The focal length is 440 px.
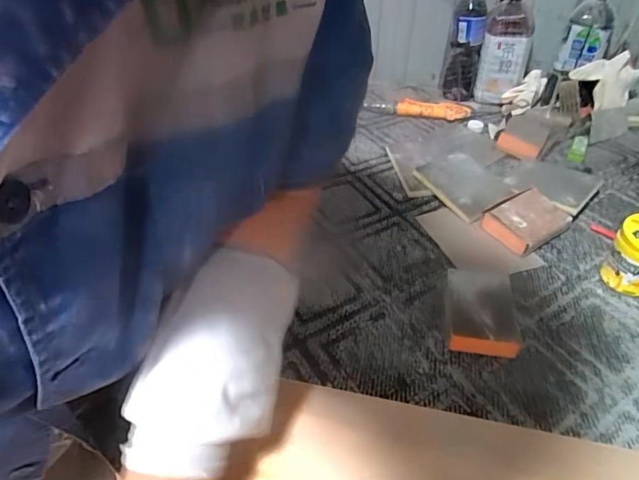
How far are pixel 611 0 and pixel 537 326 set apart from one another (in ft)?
2.283

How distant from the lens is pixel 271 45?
0.217 meters

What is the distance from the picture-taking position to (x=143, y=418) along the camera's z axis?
0.285 m

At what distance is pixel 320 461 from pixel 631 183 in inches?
26.20

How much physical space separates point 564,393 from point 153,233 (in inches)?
16.11

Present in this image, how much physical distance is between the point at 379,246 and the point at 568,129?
498 millimetres

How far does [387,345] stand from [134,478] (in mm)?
266

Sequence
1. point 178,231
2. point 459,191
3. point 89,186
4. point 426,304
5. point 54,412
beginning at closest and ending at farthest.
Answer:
point 89,186 → point 178,231 → point 54,412 → point 426,304 → point 459,191

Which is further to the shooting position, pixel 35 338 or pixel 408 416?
pixel 408 416

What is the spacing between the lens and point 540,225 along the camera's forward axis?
586 millimetres

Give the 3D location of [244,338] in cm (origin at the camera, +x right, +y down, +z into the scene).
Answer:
(-4.8, 6.4, 28.9)

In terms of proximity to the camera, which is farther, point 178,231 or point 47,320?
point 178,231

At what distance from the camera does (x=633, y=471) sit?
358 millimetres

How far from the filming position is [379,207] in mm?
641

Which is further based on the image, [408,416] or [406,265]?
[406,265]

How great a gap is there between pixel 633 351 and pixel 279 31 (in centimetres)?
48.3

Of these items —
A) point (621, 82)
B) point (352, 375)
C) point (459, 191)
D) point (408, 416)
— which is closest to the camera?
point (408, 416)

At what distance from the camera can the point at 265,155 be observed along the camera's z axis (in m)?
0.242

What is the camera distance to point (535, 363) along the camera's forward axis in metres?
0.448

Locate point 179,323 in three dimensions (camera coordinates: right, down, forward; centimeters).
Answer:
(-8.9, 5.3, 28.9)

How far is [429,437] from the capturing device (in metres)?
0.368

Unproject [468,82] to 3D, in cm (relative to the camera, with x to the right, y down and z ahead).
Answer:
(31.0, -32.5, 90.7)

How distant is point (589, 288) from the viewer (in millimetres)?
530
